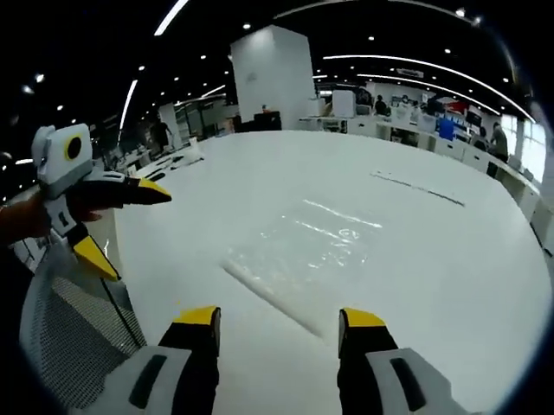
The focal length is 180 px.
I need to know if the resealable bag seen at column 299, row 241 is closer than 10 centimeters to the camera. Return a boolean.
False
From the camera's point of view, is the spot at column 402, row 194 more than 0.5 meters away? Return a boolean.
False
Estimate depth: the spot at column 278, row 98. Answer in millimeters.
The camera sees the spot at column 278, row 98 at a depth of 2118 millimeters.
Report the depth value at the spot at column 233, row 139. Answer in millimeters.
The distance between the lens and the spot at column 233, row 139 is 1248 millimeters.
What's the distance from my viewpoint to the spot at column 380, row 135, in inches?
From where the picture was taken, the spot at column 380, row 135 is about 74.5 inches away.
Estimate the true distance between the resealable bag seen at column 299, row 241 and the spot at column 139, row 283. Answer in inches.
From the resealable bag seen at column 299, row 241 to the spot at column 139, row 283 it is 10.7 inches.
